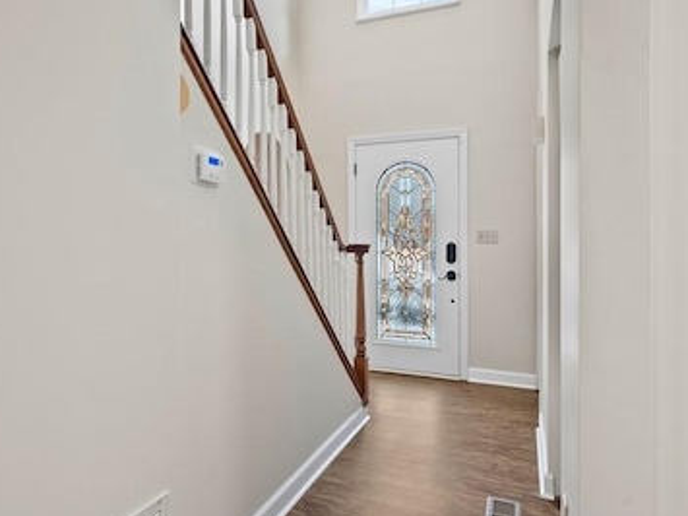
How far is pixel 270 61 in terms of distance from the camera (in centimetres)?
221

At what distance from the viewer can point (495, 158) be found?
4.21 metres

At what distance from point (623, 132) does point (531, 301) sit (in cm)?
319

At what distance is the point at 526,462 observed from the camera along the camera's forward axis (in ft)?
9.30

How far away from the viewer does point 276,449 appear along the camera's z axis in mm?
2254

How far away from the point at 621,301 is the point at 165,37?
1.25 metres

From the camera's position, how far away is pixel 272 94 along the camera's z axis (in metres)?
2.32

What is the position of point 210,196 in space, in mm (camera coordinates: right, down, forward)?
(-463, -211, 1732)

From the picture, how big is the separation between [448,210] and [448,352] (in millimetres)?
1178

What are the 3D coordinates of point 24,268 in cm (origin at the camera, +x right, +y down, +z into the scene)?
(-58, 2, 90)

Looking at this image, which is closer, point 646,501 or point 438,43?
point 646,501

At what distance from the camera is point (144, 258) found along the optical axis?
1.22 metres

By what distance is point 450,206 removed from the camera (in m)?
4.35

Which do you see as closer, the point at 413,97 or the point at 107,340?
the point at 107,340

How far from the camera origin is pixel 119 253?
1.14 metres

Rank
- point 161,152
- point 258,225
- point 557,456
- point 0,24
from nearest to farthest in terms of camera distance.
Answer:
1. point 0,24
2. point 161,152
3. point 258,225
4. point 557,456

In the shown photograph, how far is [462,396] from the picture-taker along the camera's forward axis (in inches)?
155

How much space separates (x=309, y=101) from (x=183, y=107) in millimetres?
3358

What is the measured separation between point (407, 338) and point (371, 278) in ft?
1.98

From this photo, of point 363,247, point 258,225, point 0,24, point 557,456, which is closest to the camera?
point 0,24

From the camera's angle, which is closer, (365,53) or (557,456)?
(557,456)

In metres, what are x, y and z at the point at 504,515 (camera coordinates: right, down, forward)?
(0.68, 1.10, 2.31)

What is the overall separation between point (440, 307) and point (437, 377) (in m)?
0.59
